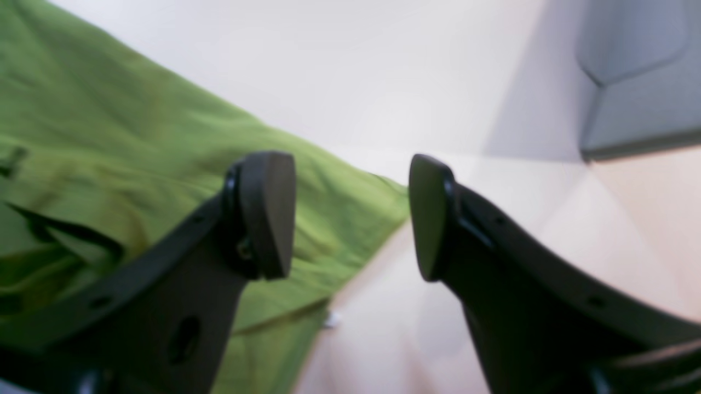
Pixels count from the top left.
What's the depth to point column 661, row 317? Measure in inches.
2 in.
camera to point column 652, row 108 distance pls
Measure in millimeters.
287 mm.
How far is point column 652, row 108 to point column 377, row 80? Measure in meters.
0.28 m.
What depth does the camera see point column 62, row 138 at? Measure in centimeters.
16 cm.
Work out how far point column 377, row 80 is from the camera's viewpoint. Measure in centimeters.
24 cm.
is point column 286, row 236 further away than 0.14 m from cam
No.
